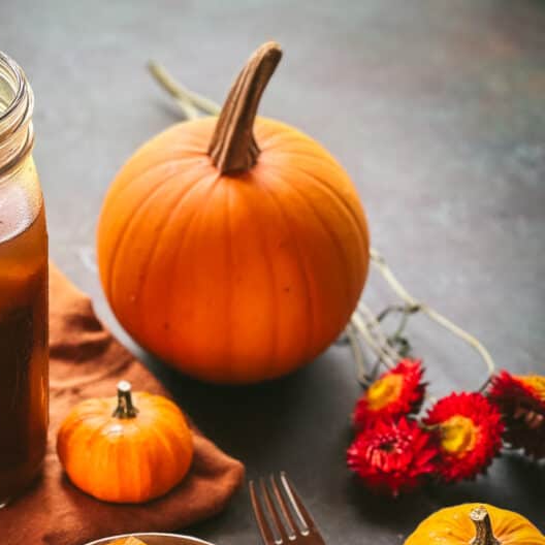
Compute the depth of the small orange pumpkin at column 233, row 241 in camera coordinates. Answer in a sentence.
The camera is 703 millimeters from the small orange pumpkin at column 233, row 241.
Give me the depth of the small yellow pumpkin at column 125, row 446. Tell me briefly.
Around 676 millimeters.
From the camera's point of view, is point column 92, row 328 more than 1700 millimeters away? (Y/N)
N
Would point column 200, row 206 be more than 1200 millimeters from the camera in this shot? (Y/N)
N
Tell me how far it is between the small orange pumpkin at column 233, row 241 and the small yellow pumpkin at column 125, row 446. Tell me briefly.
roughly 97 millimeters
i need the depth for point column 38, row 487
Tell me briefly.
About 694 millimeters from the camera.
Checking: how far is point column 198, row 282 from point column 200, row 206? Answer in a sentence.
My estimate is 30 millimeters.
